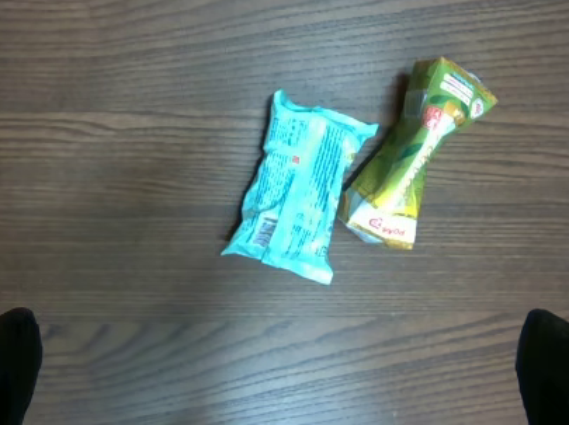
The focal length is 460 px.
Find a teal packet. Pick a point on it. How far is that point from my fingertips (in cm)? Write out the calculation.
Where the fingertips would meet: pixel (266, 335), depth ≈ 9.5 cm
Teal packet: pixel (315, 139), depth ≈ 32.6 cm
Ahead = object depth − fingertip depth = 32.6 − 9.5 = 23.1 cm
Right of the fingertips ≈ 3.3 cm
Down from the fingertips ≈ -5.8 cm
Straight-line distance = √(ahead² + right² + down²) = √(23.1² + 3.3² + (-5.8)²) = 24.0 cm
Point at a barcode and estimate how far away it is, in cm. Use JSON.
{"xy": [267, 226], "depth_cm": 32.9}
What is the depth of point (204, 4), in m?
0.34
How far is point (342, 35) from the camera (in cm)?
35.1
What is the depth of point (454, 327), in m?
0.37
